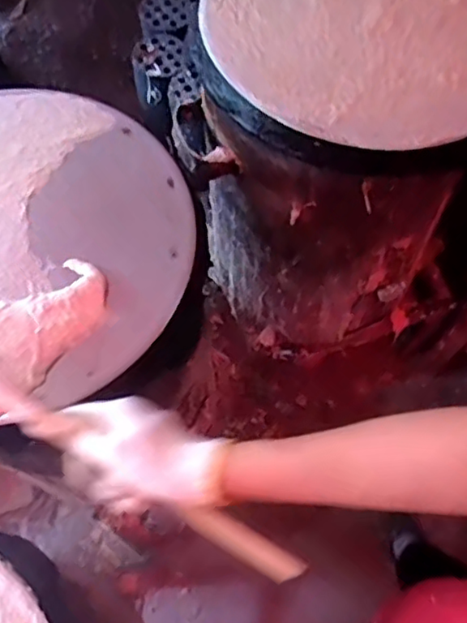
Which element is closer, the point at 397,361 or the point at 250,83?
the point at 250,83

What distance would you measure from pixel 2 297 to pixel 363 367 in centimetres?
101.8

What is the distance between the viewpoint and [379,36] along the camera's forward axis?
70.0 cm

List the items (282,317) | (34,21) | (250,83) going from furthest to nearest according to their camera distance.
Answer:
(34,21)
(282,317)
(250,83)

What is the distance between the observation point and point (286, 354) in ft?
3.648

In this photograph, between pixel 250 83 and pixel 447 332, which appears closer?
pixel 250 83

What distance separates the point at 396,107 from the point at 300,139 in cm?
11.1

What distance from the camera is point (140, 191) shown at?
0.619 meters

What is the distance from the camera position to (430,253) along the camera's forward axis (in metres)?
1.201

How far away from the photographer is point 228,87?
2.229 feet

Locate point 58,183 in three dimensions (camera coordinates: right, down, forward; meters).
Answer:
(-0.175, -0.126, 0.629)

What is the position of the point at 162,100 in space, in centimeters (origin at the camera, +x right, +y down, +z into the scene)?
(-12.7, -37.6, 114.2)

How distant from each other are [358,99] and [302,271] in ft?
0.963

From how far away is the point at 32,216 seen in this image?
0.613 m

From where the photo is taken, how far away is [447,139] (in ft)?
2.131

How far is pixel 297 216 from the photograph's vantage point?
785 millimetres

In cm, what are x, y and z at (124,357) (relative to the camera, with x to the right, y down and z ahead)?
(-10.1, 4.4, 56.6)

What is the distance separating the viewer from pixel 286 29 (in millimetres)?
703

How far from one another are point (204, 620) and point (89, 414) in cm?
91.0

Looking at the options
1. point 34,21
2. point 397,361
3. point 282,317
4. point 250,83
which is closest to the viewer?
point 250,83

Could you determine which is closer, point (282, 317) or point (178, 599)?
point (282, 317)

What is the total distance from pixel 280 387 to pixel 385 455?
98.9 centimetres

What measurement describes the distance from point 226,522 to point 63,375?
0.200m
